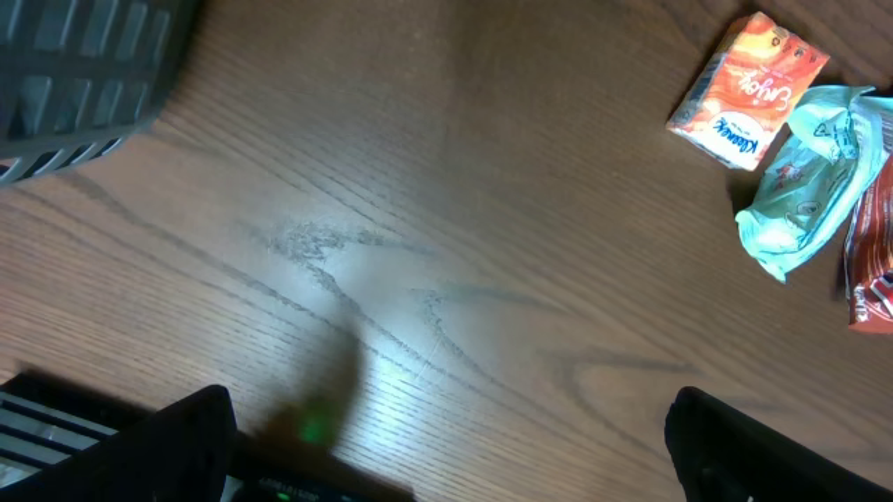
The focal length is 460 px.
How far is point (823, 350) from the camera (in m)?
0.338
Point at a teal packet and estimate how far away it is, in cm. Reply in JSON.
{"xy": [826, 166], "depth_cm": 26.9}
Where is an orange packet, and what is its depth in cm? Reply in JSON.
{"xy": [763, 67], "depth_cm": 25.2}
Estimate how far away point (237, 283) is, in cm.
31.0
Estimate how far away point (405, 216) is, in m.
0.300
